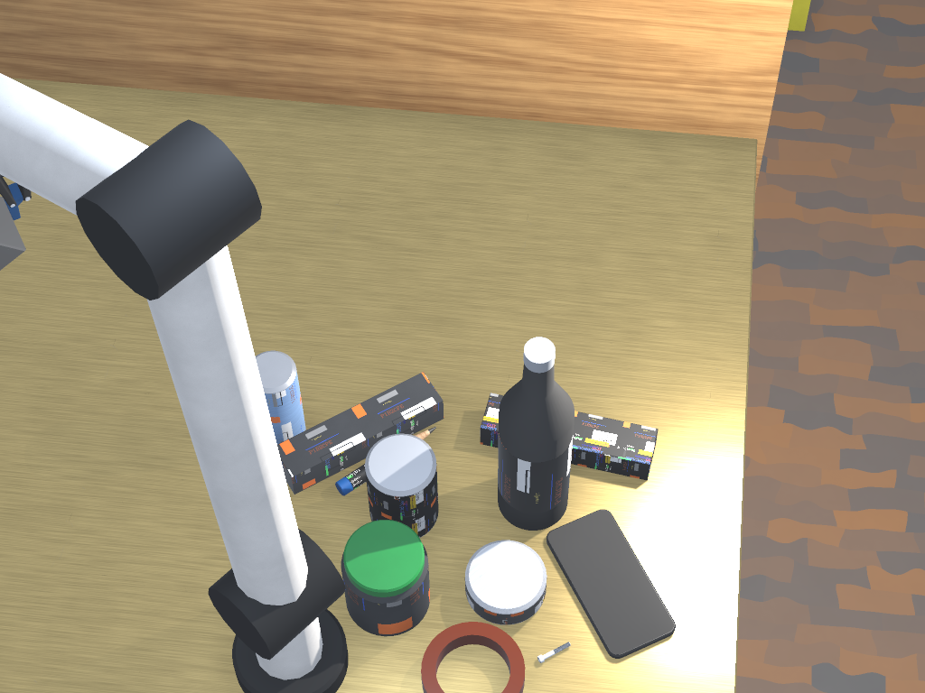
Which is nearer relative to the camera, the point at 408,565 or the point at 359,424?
the point at 408,565

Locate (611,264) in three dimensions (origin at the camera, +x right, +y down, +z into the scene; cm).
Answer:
(17.5, -9.6, 223.3)

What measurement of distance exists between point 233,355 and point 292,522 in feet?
0.94

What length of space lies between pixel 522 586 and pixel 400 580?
0.14 m

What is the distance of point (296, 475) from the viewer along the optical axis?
2.04 metres

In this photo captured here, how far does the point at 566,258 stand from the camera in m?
2.24

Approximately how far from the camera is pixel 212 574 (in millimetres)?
2023

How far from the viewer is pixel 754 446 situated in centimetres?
282.9

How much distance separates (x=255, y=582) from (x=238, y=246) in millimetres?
616

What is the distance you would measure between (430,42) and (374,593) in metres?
0.70

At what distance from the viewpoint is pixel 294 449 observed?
6.748 ft

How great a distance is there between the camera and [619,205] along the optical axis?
228.0 cm

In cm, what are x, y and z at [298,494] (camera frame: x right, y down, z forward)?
(-17.8, 16.0, 207.4)

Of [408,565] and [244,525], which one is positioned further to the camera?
[408,565]

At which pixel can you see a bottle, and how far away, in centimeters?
(535, 443), 189.0 centimeters

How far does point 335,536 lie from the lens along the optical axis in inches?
80.53

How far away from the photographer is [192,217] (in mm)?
1316

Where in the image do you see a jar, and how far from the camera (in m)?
[386,577], 1.901 m
